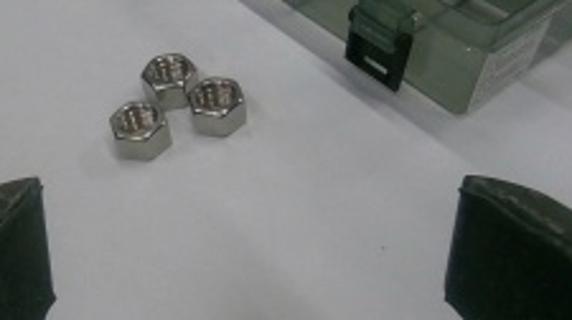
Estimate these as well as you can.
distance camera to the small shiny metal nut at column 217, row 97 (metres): 0.220
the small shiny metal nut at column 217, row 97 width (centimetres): 2.0
